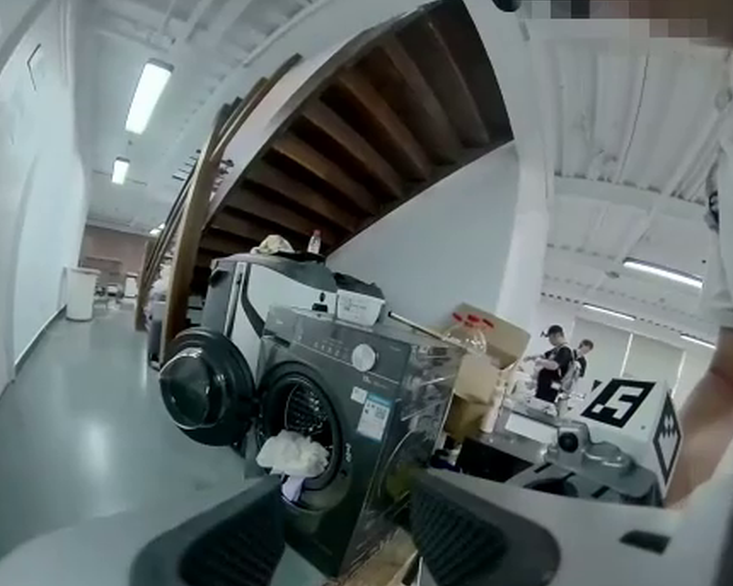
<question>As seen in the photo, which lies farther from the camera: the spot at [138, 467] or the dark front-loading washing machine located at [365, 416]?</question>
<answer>The spot at [138, 467].</answer>
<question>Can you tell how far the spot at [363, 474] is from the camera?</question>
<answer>0.551 meters.</answer>
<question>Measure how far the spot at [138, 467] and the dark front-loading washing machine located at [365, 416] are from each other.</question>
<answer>1.154 meters.</answer>
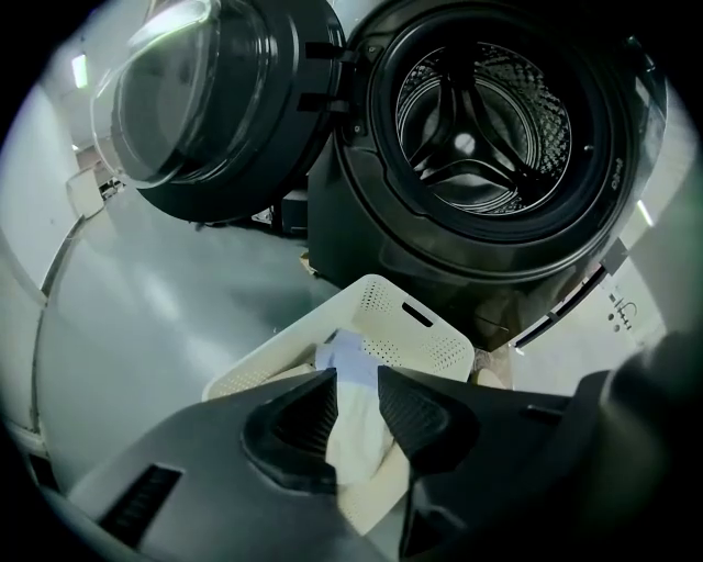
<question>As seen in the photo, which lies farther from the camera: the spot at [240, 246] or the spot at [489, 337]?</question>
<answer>The spot at [240, 246].</answer>
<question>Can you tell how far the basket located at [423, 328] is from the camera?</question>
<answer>0.314 meters.</answer>
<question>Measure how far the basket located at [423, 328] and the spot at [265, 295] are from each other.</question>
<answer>0.430 meters.</answer>
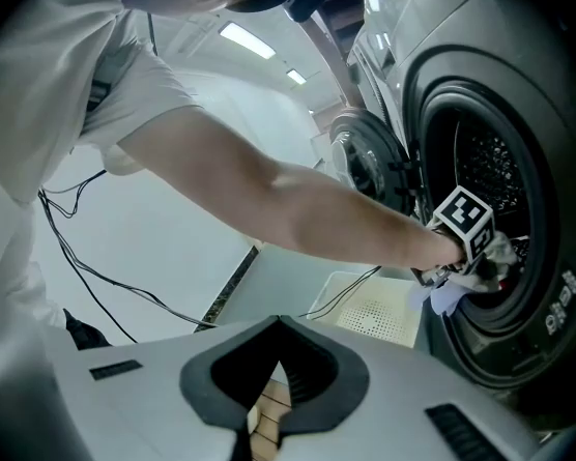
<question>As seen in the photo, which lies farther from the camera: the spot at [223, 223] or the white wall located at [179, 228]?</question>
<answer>The spot at [223, 223].</answer>
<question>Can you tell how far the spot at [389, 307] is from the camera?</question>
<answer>0.520 meters.</answer>
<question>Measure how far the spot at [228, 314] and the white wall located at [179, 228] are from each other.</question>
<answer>0.691 meters.</answer>
